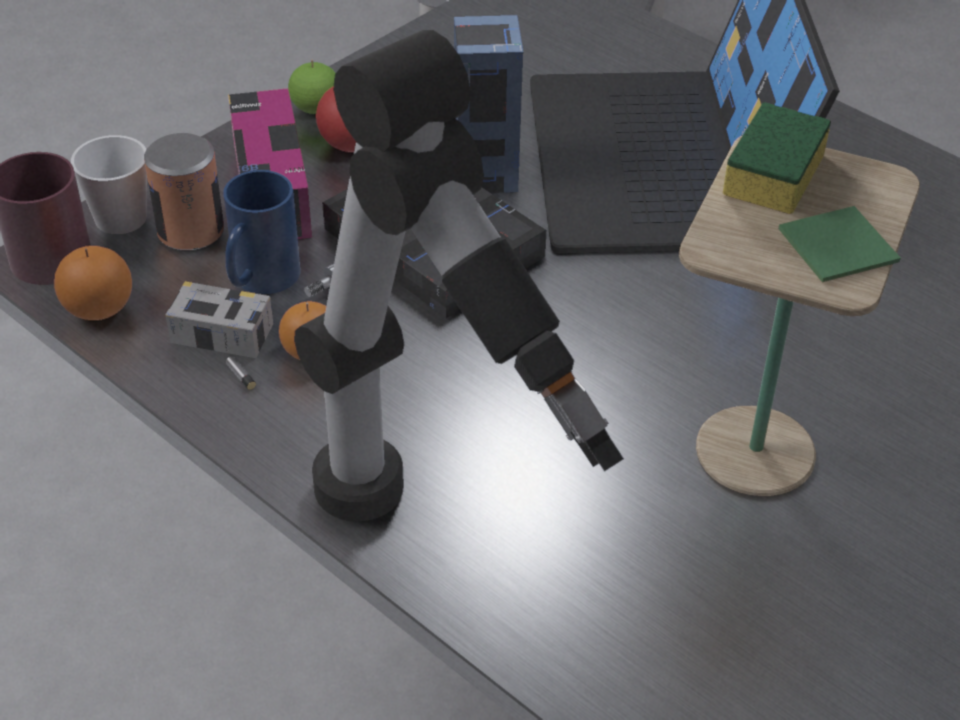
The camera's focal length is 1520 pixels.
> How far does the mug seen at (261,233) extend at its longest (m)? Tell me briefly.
Looks like 0.13 meters.
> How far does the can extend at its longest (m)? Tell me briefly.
Looks like 0.13 meters.
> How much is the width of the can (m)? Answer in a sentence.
It measures about 0.07 meters.
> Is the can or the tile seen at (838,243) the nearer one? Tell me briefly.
the tile
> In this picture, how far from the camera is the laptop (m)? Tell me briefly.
1.82 meters.
